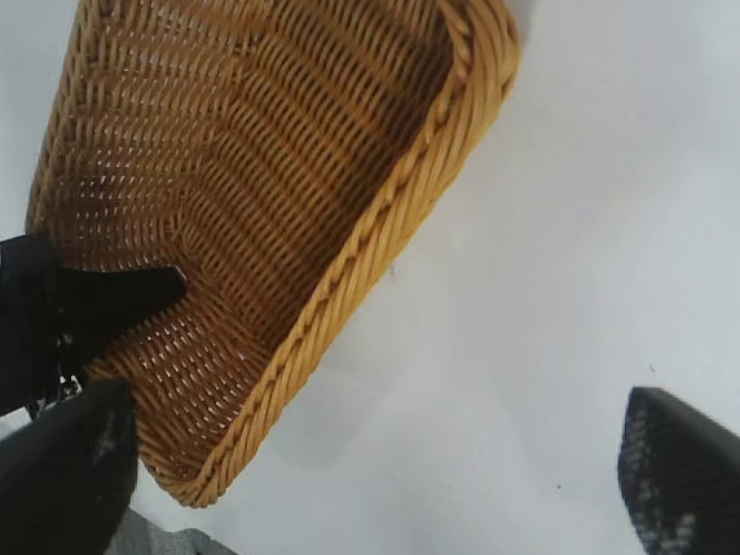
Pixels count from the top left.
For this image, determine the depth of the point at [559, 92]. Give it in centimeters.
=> I'd say 25.1 cm.
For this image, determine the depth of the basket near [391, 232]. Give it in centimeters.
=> I'd say 22.3 cm.
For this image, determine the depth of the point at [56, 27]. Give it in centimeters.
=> I'd say 44.9 cm.
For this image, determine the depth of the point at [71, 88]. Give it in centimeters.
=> I'd say 30.3 cm.
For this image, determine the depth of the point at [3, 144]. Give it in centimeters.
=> I'd say 52.4 cm.
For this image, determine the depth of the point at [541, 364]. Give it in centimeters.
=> I'd say 27.7 cm.
